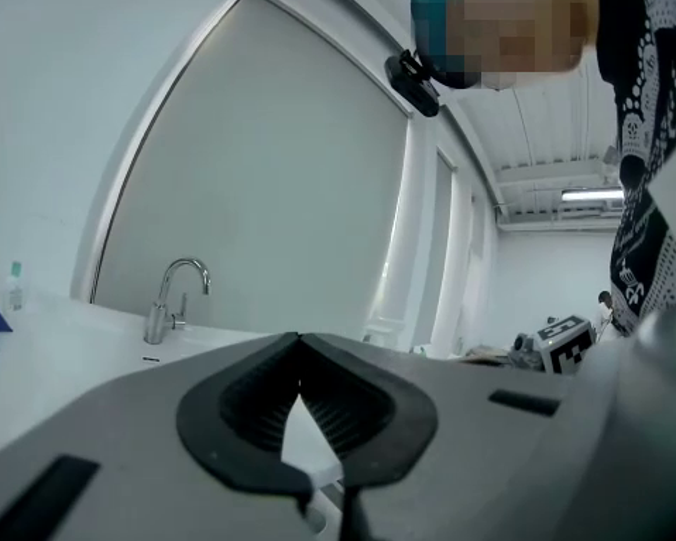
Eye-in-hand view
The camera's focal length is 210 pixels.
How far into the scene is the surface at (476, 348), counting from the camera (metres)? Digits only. 2.84
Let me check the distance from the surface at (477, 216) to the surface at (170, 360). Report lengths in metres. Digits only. 3.69
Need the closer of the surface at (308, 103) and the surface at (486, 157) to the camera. surface at (308, 103)
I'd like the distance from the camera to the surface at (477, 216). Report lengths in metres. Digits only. 2.94
